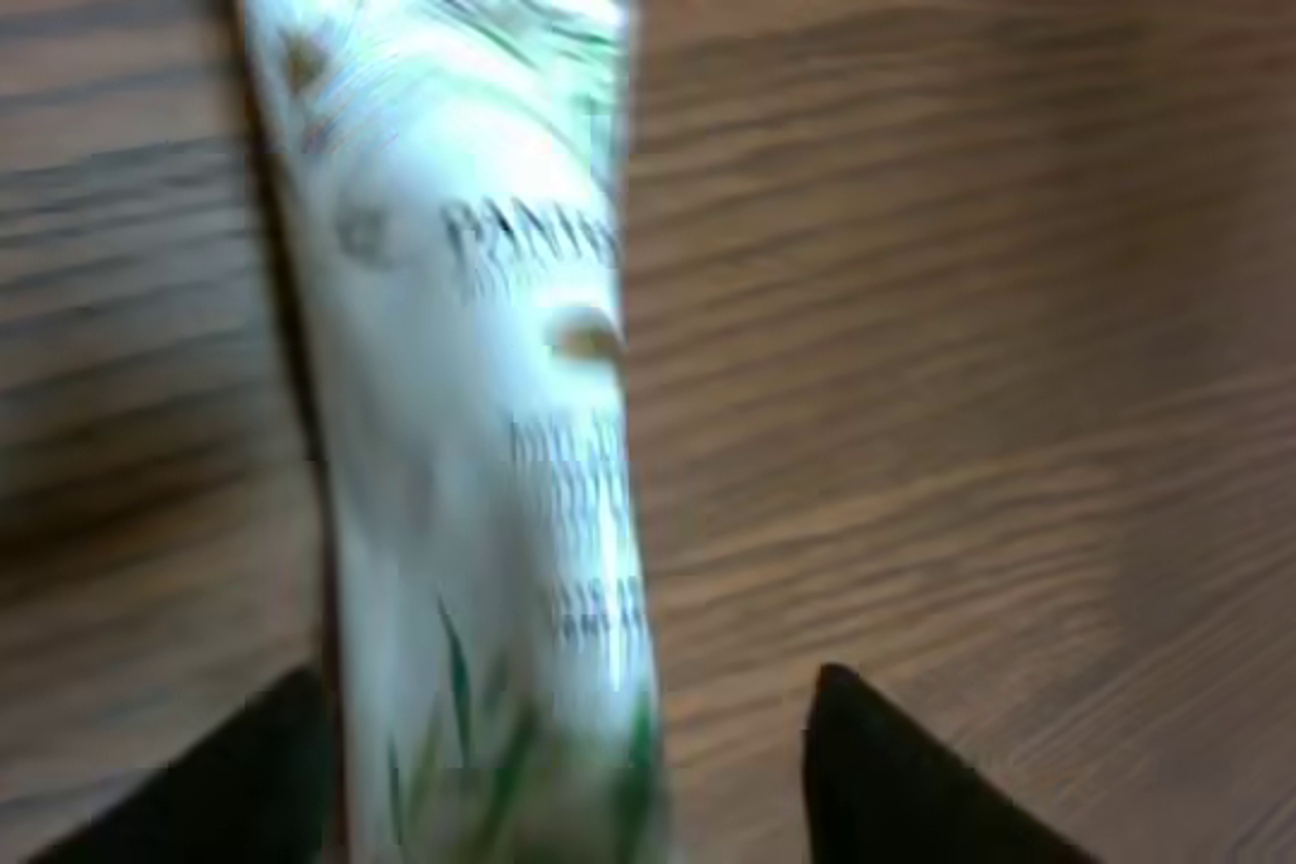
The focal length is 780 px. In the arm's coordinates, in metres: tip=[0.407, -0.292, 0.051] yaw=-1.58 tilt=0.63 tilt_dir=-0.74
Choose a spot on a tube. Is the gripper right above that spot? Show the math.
Tube: pixel (442, 104)
Going straight down, the gripper lands at: (479, 660)
Error right in the image ≈ -0.007 m
Error up in the image ≈ 0.082 m
Image right, in the arm's axes = (cos(yaw), sin(yaw)) = (cos(-1.58), sin(-1.58)) = (-0.009, -1.000)
Image up, in the arm's axes = (-sin(yaw), cos(yaw)) = (1.000, -0.009)
Move = error right · image right + error up · image up = -0.007 · (-0.009, -1.000) + 0.082 · (1.000, -0.009) = (0.082, 0.006) m
New position = tip + move = (0.407, -0.292) + (0.082, 0.006) = (0.489, -0.286) m
Length of the move = √(0.082² + 0.006²) = 0.082 m
Lined up (within 0.02 m)? 0.082 ≥ 0.02, so no
